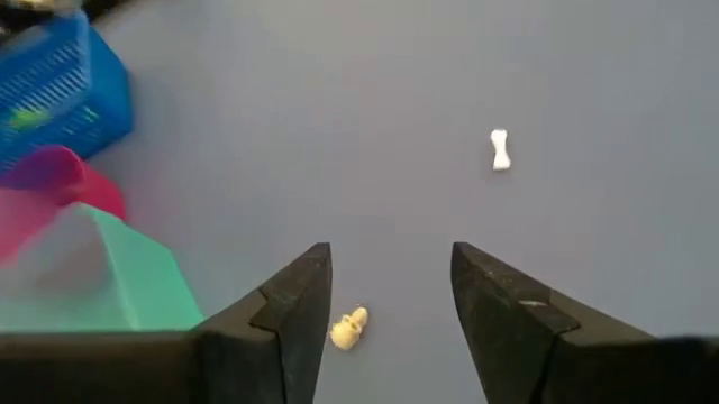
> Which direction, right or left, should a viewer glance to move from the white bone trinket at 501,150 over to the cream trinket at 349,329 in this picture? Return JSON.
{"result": "left"}
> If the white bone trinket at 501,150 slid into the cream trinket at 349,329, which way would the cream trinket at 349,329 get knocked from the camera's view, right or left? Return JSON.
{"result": "left"}
